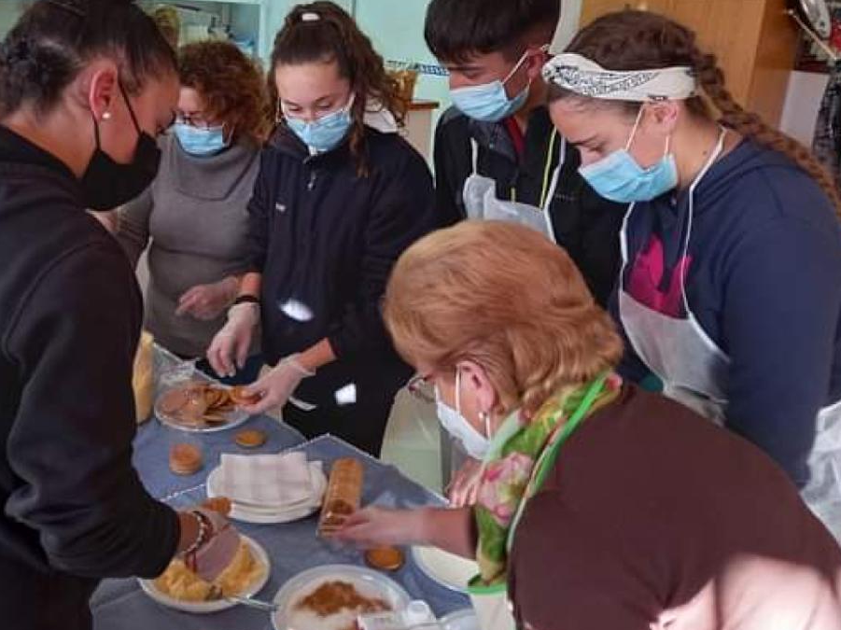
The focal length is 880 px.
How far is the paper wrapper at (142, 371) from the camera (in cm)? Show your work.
Opposite edges: (143, 331), (143, 423)
Actual span: about 18.2 cm
Span in pixels = 423 - 331 = 92 px
Distance from the camera = focal length * actual span / span in pixels = 880 * 18.2 / 92 = 174.1 cm
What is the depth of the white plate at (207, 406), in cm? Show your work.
Opposite edges: (154, 413), (249, 413)
Actual span: about 18.7 cm
Span in pixels = 249 - 154 = 95 px
Distance from the camera = focal length * actual span / span in pixels = 880 * 18.7 / 95 = 173.2 cm
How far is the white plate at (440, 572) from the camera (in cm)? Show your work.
Opposite edges: (411, 551), (476, 574)
Actual span: about 10.2 cm
Span in pixels = sqrt((476 - 411)^2 + (574 - 551)^2) = 69 px
Distance from the camera = focal length * actual span / span in pixels = 880 * 10.2 / 69 = 130.1 cm
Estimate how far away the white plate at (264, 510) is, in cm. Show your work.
Opposite edges: (205, 492), (325, 483)
Actual span: about 19.5 cm
Span in pixels = sqrt((325 - 205)^2 + (492 - 483)^2) = 120 px
Distance from the camera = focal length * actual span / span in pixels = 880 * 19.5 / 120 = 143.0 cm
